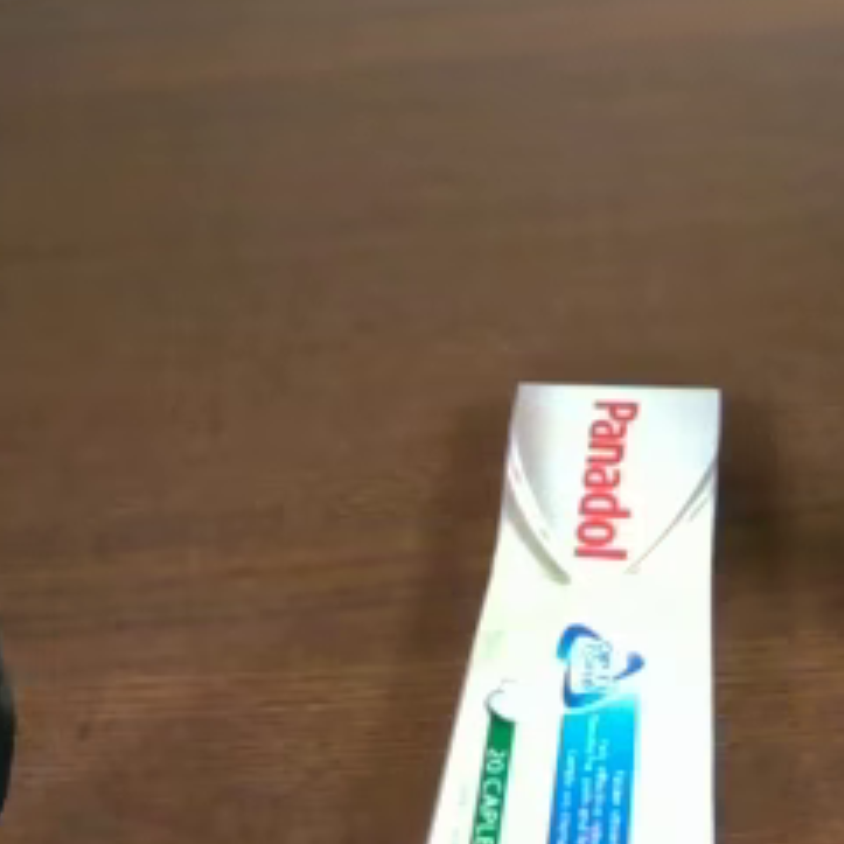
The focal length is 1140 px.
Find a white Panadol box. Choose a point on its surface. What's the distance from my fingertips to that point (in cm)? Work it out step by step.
Where the fingertips would meet: at (556, 657), depth ≈ 9.5 cm
White Panadol box: at (576, 789), depth ≈ 20.3 cm
Ahead = object depth - fingertip depth = 20.3 - 9.5 = 10.8 cm
Right of the fingertips ≈ 0.2 cm
Down from the fingertips ≈ 6.2 cm
Distance = √(ahead² + right² + down²) = √(10.8² + 0.2² + 6.2²) = 12.5 cm
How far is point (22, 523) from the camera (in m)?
0.299
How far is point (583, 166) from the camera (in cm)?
40.5
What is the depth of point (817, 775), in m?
0.230
